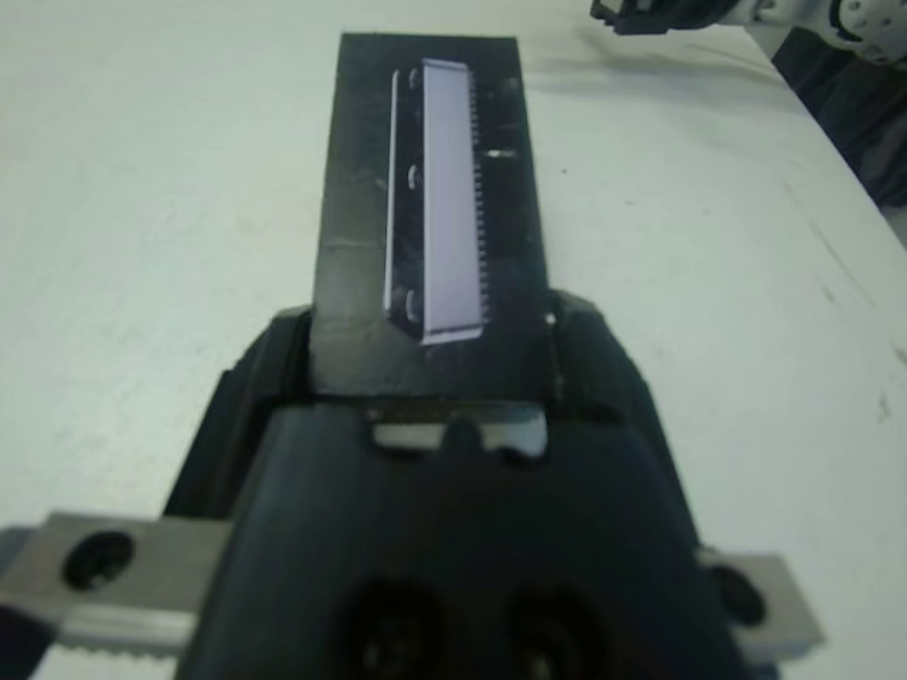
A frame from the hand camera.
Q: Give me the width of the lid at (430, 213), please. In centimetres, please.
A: roughly 5.4 centimetres
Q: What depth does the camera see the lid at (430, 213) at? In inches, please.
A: roughly 4.2 inches
